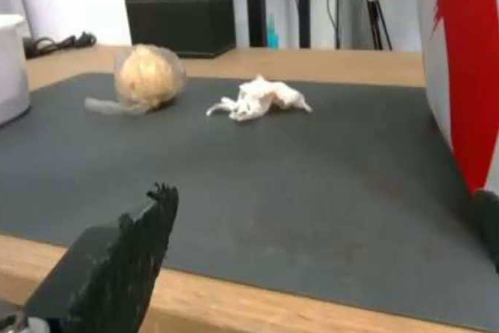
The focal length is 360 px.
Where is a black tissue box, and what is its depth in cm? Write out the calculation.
Location: (191, 24)
Opposite edges: (129, 28), (234, 23)
Size in the image = sqrt((234 - 129)^2 + (28 - 23)^2) = 105 px
True size ≈ 22.9 cm
Distance from the camera = focal length * true size / size in the image = 360 * 22.9 / 105 = 78.5 cm
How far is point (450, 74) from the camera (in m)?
0.280
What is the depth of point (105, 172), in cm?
36.8
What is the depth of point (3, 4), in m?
0.947
